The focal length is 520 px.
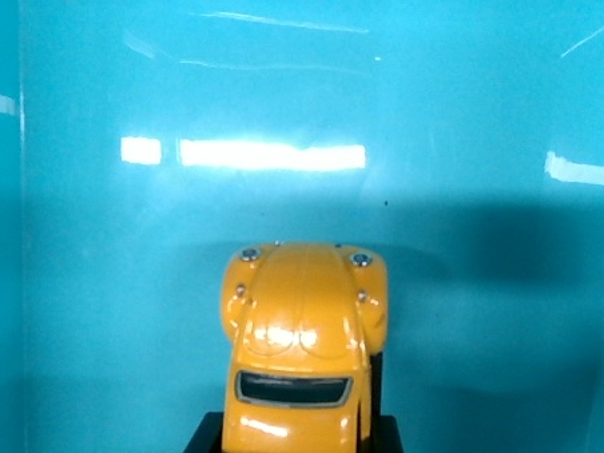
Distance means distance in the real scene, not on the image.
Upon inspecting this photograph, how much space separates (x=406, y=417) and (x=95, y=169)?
0.15 meters

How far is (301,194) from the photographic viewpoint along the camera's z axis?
0.620 feet

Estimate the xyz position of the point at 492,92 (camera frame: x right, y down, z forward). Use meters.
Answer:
(0.066, -0.046, 0.179)

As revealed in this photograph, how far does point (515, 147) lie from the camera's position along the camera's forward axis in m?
0.18

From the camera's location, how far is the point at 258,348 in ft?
0.45

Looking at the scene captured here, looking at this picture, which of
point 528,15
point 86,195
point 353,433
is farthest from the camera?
point 86,195

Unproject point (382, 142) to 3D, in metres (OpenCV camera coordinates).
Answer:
(0.029, -0.030, 0.184)

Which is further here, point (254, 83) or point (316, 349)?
point (254, 83)

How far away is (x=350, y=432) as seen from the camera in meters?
0.13

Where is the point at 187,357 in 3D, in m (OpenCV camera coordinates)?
(-0.044, 0.051, 0.199)

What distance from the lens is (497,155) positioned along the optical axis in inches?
7.08

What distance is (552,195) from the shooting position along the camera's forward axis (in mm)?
178

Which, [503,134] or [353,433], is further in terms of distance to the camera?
[503,134]

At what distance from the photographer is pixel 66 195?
19.8 centimetres

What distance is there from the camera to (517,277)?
0.596 ft

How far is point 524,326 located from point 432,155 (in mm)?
71

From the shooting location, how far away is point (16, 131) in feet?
0.64

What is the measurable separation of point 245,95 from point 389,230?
70mm

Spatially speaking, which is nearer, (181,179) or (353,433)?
(353,433)

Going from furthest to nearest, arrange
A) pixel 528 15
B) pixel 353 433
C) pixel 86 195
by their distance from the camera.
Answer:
1. pixel 86 195
2. pixel 528 15
3. pixel 353 433

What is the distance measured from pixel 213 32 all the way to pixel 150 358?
0.12 m

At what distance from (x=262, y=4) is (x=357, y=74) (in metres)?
0.04

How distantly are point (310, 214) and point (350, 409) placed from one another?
80 millimetres
